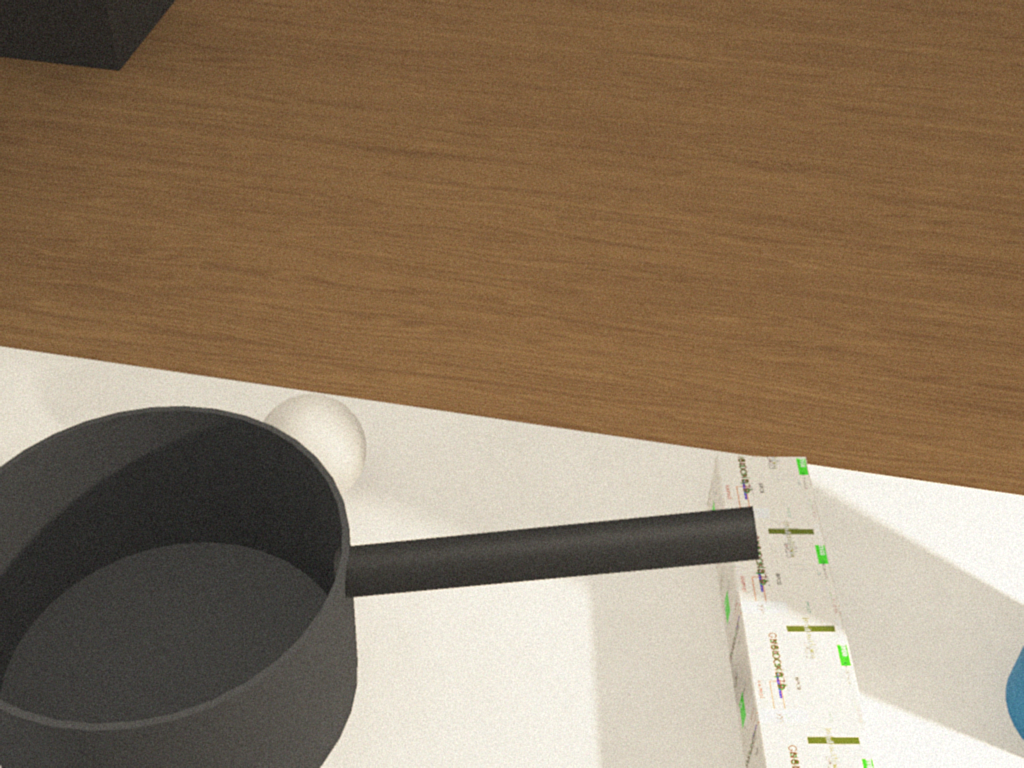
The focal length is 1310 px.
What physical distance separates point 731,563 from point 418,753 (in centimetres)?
16.9

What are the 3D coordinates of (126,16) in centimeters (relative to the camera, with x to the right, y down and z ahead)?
(-69.9, -66.6, 238.3)

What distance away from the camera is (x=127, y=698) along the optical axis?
596mm

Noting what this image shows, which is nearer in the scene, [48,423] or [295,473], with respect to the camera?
[295,473]

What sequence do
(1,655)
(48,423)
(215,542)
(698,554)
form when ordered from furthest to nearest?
(48,423), (215,542), (1,655), (698,554)

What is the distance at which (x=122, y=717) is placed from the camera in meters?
0.589

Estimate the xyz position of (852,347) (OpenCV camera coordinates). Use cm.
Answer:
(48.7, -5.2, 187.8)

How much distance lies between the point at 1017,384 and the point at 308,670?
1525mm

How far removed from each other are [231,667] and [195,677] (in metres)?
0.017

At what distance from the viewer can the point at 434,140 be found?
7.371ft

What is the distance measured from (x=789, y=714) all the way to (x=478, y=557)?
150 millimetres

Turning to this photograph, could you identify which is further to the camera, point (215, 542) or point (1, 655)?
point (215, 542)

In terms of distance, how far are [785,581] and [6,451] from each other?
1.368 ft

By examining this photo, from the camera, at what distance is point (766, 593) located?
60.2cm

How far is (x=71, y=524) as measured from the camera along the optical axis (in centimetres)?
62.1

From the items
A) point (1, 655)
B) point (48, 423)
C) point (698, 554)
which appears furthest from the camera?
point (48, 423)

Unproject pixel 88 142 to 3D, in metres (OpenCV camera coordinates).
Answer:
(-0.717, -0.409, 2.224)

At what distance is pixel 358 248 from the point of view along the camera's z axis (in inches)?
79.72

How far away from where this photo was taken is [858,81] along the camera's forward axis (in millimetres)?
2413

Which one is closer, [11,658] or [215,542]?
[11,658]

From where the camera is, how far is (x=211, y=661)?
0.611 metres

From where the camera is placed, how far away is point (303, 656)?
51.5 centimetres

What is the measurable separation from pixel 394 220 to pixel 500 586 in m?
1.483
